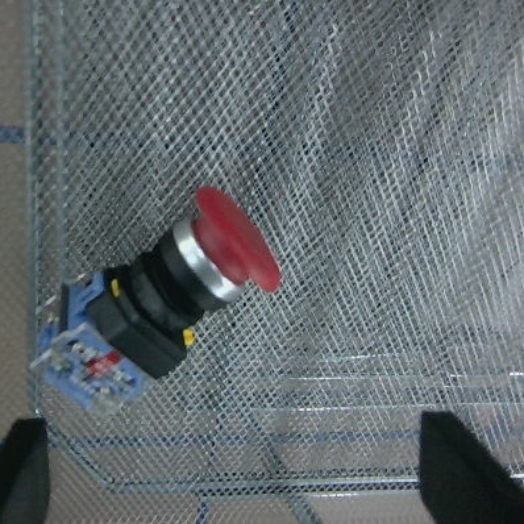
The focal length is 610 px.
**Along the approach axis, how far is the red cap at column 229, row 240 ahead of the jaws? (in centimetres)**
4.7

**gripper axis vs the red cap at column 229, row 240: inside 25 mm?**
nope

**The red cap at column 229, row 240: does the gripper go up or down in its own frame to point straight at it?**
up

